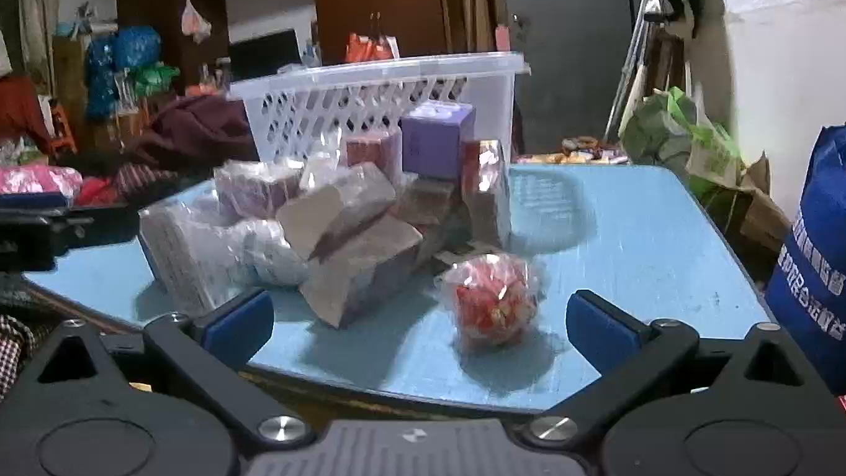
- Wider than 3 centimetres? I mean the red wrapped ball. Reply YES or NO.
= YES.
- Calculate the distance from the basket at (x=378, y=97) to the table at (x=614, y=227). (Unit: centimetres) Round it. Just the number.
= 22
